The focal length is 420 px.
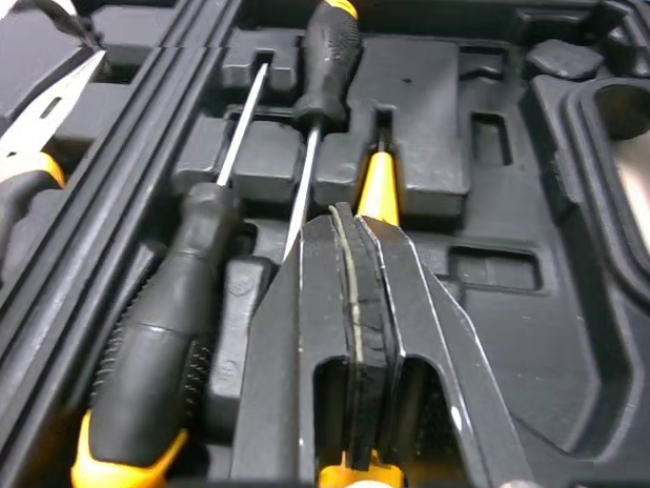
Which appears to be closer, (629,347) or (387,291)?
(387,291)

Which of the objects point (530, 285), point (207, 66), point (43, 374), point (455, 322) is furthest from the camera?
point (207, 66)

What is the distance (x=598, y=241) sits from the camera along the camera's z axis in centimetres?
10.8

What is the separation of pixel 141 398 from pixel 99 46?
15.8 cm

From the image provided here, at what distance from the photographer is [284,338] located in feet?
0.193

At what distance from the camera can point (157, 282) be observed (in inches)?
3.92

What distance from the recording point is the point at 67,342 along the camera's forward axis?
0.093 meters

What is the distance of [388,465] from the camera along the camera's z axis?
0.063 metres

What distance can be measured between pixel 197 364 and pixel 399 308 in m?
0.051

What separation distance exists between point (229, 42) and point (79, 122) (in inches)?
2.65

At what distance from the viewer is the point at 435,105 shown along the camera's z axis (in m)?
0.141

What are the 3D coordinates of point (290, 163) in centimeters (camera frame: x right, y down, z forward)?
(-1.1, -2.5, 12.9)

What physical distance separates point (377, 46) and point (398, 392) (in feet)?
0.469

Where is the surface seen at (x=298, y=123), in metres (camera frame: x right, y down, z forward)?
(-0.009, -0.041, 0.141)

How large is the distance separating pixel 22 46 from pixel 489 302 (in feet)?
0.685

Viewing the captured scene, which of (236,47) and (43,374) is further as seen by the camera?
(236,47)

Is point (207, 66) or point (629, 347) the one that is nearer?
point (629, 347)

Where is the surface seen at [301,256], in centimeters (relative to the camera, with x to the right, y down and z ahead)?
(-0.4, 0.2, 7.2)

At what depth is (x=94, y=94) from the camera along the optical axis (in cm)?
14.9

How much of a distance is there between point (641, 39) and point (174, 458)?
0.206 meters

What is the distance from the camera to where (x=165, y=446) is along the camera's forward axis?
3.24 inches

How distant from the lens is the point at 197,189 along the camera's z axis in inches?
4.70

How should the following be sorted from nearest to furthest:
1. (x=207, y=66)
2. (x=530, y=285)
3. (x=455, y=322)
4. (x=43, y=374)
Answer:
(x=455, y=322)
(x=43, y=374)
(x=530, y=285)
(x=207, y=66)
